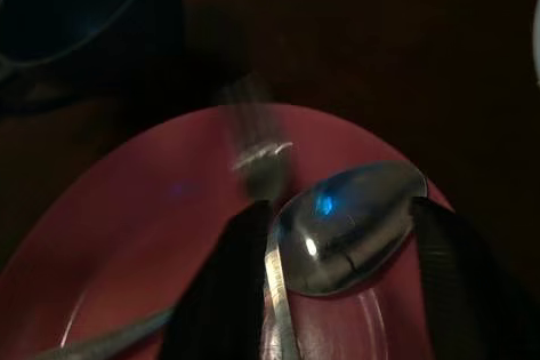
Query: Based on this photo, what's the distance between the spoon bowl and the fork? Report lengths in cm.
Result: 3.9
Query: Let me know the length of the spoon bowl. Report lengths in cm.
Result: 5.8
Query: Tell me how wide the spoon bowl is. Report lengths in cm.
Result: 3.8
Query: the depth at the fork? Report lengths in cm.
Result: 16.0
